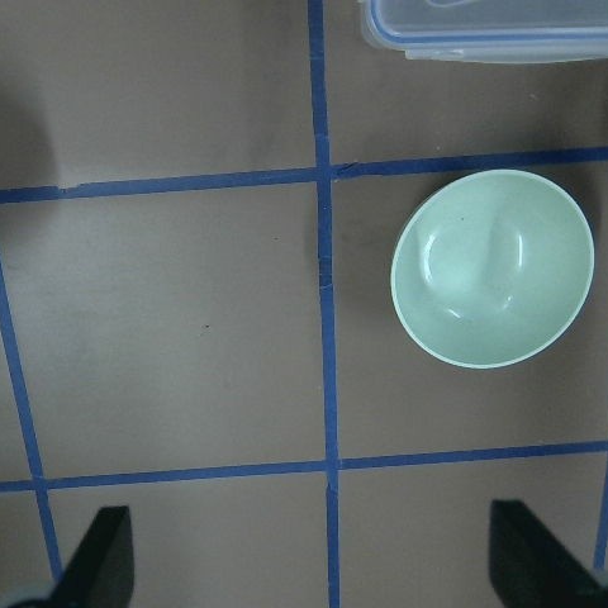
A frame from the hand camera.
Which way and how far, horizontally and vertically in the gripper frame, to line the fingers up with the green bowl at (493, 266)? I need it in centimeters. 15.9 centimeters right and 5.4 centimeters up
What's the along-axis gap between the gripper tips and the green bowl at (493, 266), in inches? 11.4 inches
